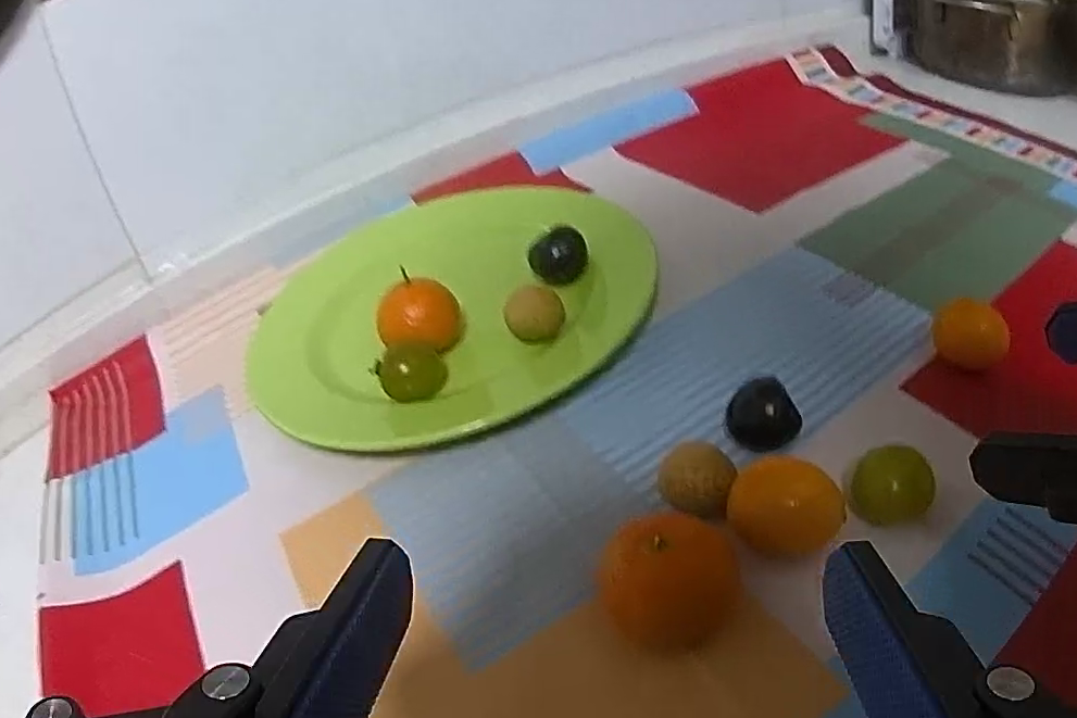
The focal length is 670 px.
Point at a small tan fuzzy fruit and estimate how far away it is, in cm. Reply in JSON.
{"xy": [693, 478], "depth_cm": 21.6}
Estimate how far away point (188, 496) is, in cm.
26.6
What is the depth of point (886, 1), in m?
0.578
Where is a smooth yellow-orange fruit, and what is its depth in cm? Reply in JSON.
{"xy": [785, 507], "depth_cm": 19.6}
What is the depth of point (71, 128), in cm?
28.2
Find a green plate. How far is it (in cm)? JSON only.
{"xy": [313, 350], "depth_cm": 32.3}
